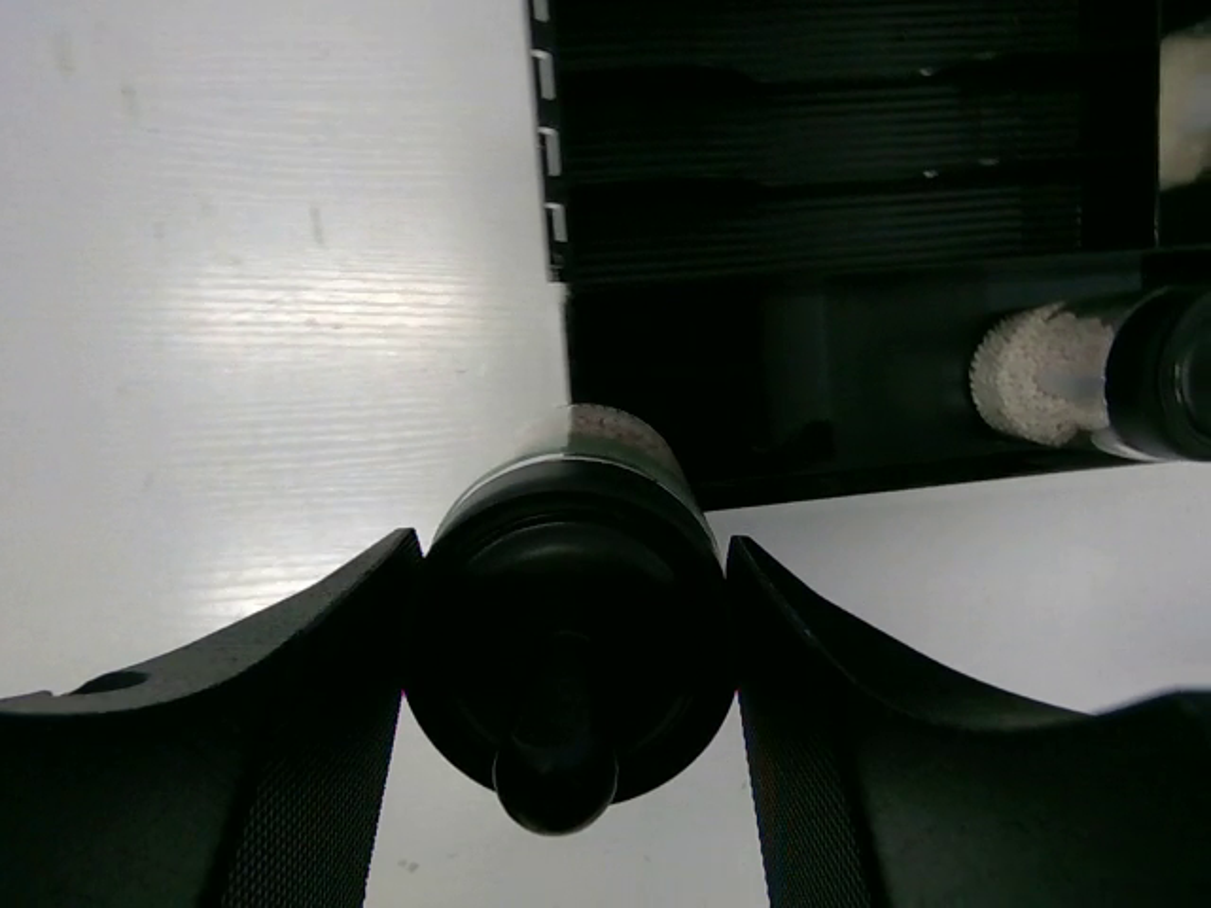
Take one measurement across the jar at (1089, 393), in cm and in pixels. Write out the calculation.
True size ≈ 5.6 cm
Opposite edges: (1089, 299), (1089, 445)
Size in pixels = 445 − 299 = 146 px
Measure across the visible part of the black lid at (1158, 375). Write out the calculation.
True size ≈ 5.5 cm
Opposite edges: (1158, 294), (1158, 456)
Size in pixels = 456 − 294 = 162 px
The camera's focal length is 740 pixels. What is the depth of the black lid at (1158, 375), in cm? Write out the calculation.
Distance = focal length × true size / size in pixels = 740 × 5.5 / 162 = 25.1 cm
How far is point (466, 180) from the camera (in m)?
0.313
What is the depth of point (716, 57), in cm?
29.3
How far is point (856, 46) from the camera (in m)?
0.305
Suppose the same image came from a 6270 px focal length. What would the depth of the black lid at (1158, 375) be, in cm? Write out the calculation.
Distance = focal length × true size / size in pixels = 6270 × 5.5 / 162 = 212.9 cm
